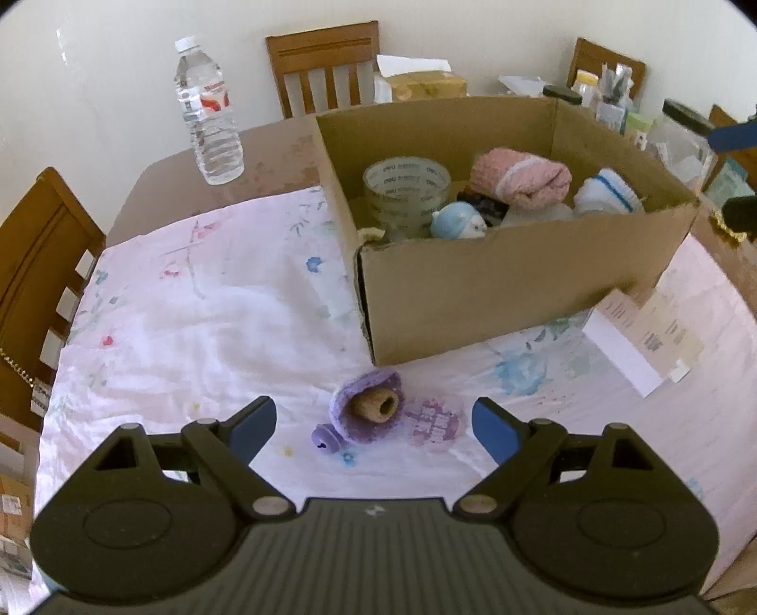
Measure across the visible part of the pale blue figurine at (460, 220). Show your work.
Real size ~ 4.3 cm
Endpoints: (432, 220), (484, 220)
Apparent size = 484 - 432 = 52 px
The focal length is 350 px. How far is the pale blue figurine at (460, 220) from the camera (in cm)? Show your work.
Distance from the camera = focal length * real size / apparent size = 350 * 4.3 / 52 = 28.9 cm
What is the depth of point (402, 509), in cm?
5.8
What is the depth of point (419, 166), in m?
0.331
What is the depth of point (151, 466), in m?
0.064
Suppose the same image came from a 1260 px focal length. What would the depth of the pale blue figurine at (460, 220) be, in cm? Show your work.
Distance from the camera = focal length * real size / apparent size = 1260 * 4.3 / 52 = 104.2 cm
